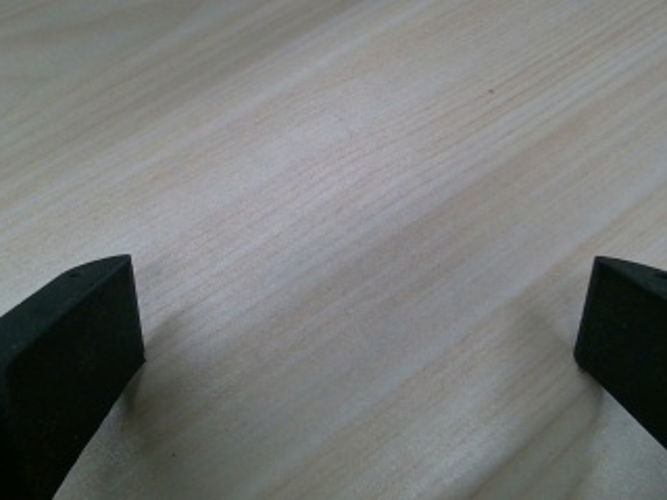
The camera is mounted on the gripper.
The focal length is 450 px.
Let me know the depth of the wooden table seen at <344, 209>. Along the camera's viewing axis, the wooden table seen at <344, 209> is 16 cm out.
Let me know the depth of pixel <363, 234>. Along the camera's viewing axis, pixel <363, 234> is 16 cm out.
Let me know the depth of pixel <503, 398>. Along the camera's viewing axis, pixel <503, 398> is 13 cm out.
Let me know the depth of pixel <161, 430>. Along the camera's viewing axis, pixel <161, 430> is 13 cm out.
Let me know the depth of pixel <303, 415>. Along the camera's viewing axis, pixel <303, 415> is 13 cm out.
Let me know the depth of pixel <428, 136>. Along the camera's viewing axis, pixel <428, 136> is 18 cm out.
